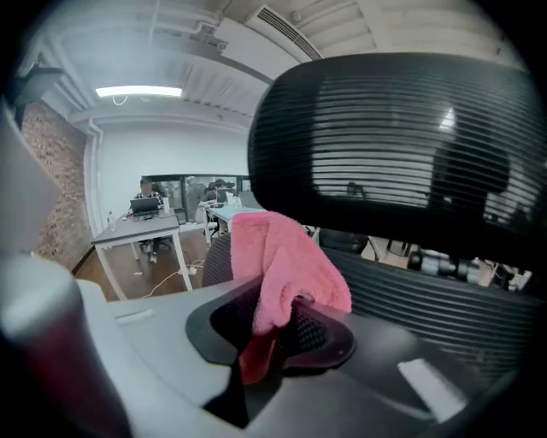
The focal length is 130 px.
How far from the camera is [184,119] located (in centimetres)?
186.7

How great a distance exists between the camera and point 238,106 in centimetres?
239.3

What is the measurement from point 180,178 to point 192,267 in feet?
7.442

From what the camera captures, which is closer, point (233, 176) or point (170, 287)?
point (170, 287)

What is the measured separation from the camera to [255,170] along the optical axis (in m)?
0.092

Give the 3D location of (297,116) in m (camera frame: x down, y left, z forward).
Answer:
(-0.062, -0.015, 0.069)

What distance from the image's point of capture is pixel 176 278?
1.275 metres

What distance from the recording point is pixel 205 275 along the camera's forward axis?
164mm

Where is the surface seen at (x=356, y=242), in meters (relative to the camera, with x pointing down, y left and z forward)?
(0.264, -0.812, 1.132)

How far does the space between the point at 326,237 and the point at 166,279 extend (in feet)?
6.395

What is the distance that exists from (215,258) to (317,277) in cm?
13.4

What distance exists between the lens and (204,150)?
9.049 feet

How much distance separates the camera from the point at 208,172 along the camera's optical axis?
2983 millimetres

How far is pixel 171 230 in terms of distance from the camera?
941 millimetres

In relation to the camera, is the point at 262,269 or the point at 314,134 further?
the point at 262,269

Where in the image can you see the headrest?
(401, 145)

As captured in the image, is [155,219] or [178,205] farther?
[178,205]

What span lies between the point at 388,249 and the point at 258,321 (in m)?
3.144

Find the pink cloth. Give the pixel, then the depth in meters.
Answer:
(286, 257), 0.092 meters
